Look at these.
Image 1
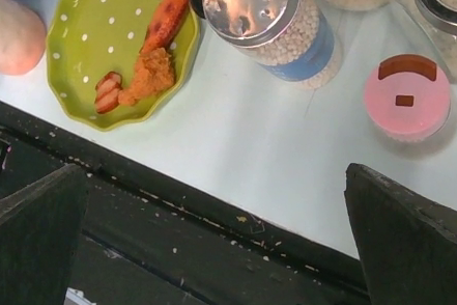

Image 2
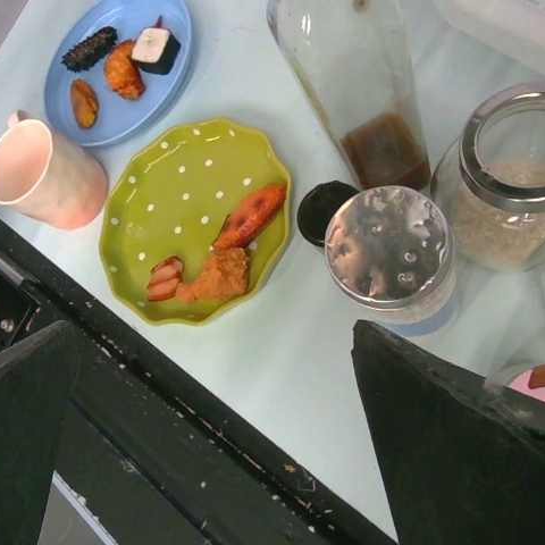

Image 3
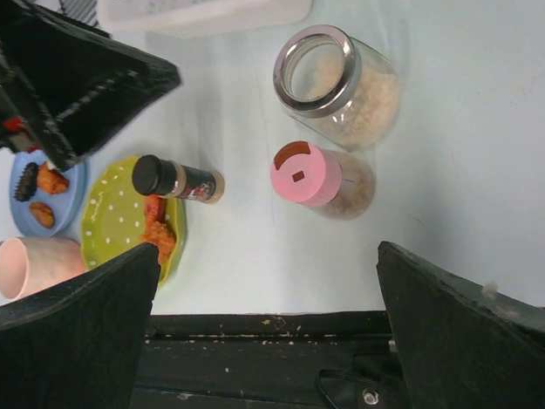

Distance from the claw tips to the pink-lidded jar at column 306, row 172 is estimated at 139 mm.
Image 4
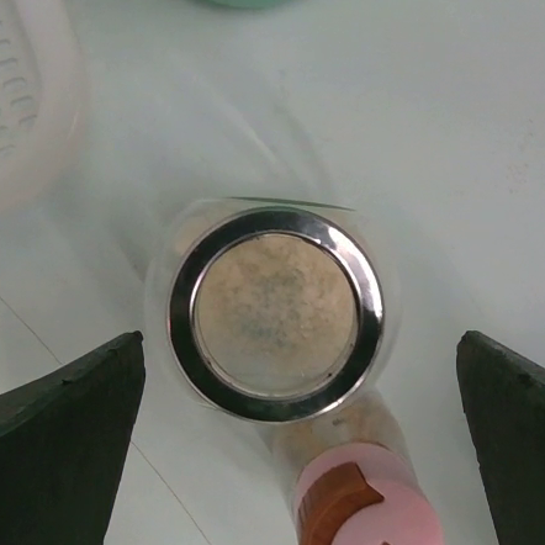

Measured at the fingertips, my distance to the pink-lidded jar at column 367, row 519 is 63 mm.
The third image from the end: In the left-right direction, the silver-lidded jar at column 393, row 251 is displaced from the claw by 81 mm right.
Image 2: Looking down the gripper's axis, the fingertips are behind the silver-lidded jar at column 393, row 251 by 67 mm.
